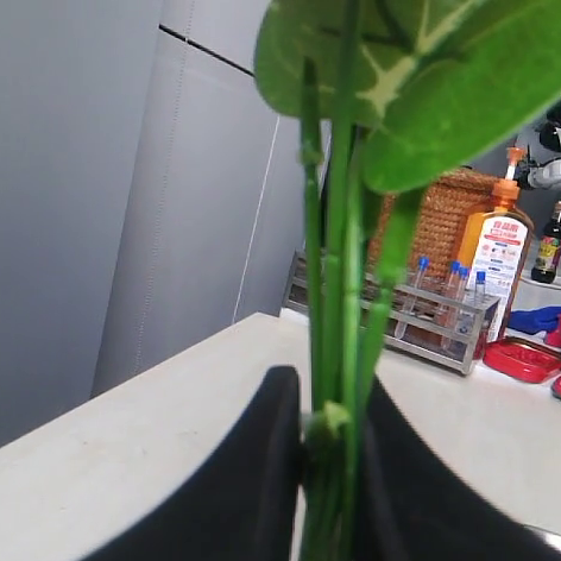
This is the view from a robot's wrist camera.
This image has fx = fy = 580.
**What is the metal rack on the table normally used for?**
It is used to hold test tubes upright.

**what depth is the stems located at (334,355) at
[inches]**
approx. 3.9 in

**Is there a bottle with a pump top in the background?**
Yes, an orange one.

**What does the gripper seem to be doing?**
Holding a leafy green plant by its stalks.

